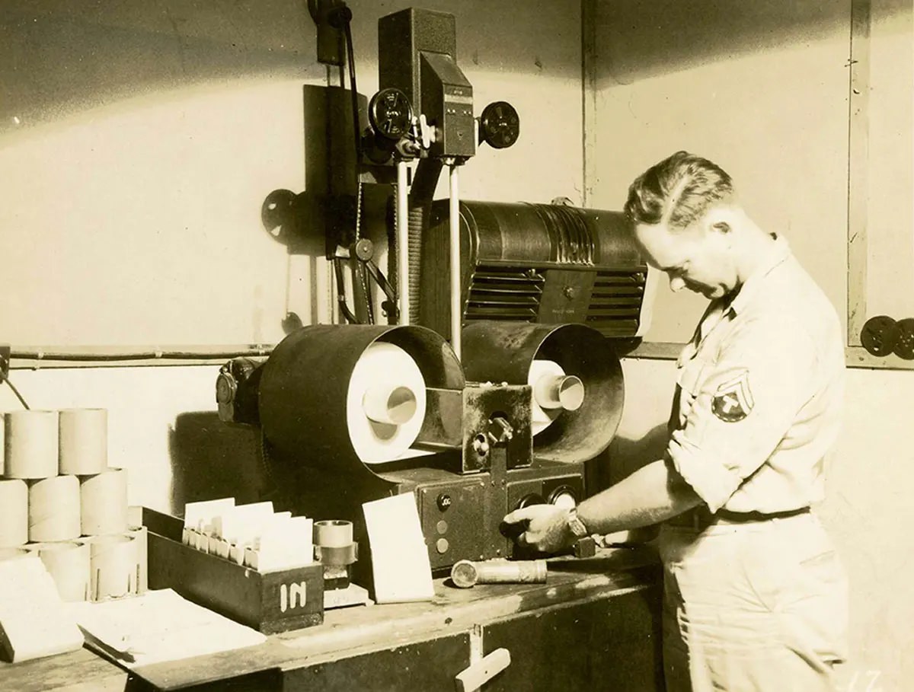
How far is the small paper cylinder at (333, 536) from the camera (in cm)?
211.1
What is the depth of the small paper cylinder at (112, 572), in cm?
219.5
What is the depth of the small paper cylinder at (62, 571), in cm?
214.1
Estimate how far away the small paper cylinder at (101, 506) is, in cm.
225.8
